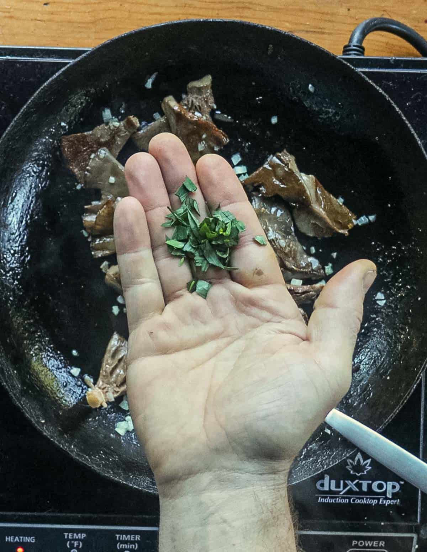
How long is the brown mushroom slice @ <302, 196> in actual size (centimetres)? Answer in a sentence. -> End to end, the brown mushroom slice @ <302, 196> spans about 7.0 centimetres.
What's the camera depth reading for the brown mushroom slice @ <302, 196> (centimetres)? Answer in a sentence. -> In this image, the depth of the brown mushroom slice @ <302, 196> is roughly 49.7 centimetres.
